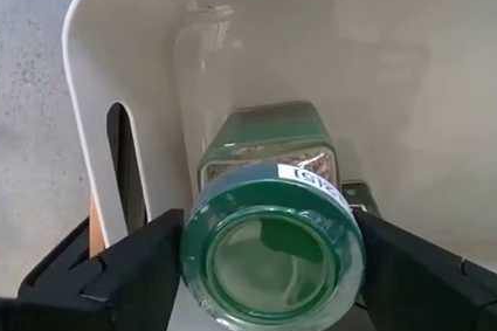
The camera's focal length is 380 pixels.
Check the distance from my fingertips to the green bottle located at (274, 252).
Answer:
approx. 2.2 centimetres
